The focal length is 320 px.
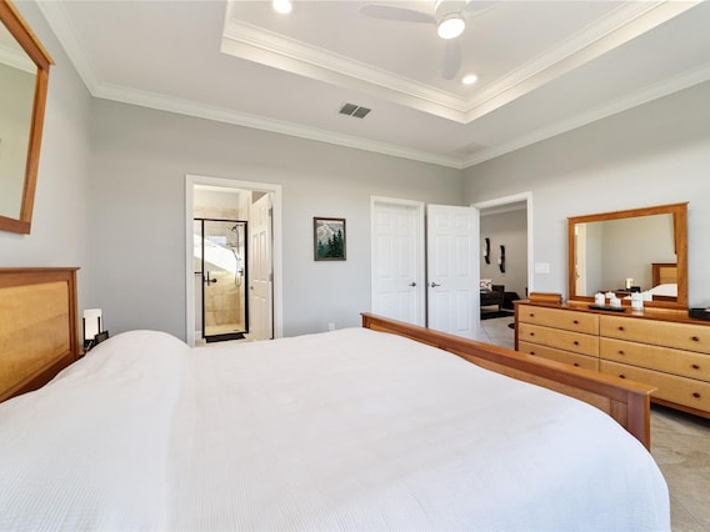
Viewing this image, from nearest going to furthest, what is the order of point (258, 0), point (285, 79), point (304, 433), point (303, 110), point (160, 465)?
point (160, 465)
point (304, 433)
point (258, 0)
point (285, 79)
point (303, 110)

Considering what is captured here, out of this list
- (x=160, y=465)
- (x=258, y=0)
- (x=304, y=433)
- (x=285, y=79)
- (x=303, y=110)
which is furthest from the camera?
(x=303, y=110)

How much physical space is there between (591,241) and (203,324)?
544 centimetres

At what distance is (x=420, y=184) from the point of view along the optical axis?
177 inches

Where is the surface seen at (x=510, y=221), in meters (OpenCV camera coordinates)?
(4.05, -1.16, 8.27)

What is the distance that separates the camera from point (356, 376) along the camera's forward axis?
4.75 feet

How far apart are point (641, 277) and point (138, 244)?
4.69m

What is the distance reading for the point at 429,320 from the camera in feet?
14.3

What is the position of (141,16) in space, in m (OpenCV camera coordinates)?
(-1.36, -1.59, 2.04)

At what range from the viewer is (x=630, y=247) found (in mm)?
3046

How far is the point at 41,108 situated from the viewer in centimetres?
159

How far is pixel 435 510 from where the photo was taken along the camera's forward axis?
2.23 feet

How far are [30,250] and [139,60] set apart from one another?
5.60ft

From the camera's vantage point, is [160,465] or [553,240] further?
[553,240]

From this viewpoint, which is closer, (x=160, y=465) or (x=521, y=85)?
(x=160, y=465)

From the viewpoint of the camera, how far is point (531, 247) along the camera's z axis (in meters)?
3.89

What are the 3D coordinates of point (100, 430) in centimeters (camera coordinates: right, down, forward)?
(-58, 38, 73)

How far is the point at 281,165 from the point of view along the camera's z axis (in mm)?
3585

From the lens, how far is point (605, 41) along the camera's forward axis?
2340 millimetres

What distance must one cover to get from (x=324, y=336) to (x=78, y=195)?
2181 mm

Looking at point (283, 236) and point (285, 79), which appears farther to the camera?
point (283, 236)

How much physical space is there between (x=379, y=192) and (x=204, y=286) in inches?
137

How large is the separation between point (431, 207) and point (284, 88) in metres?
2.38
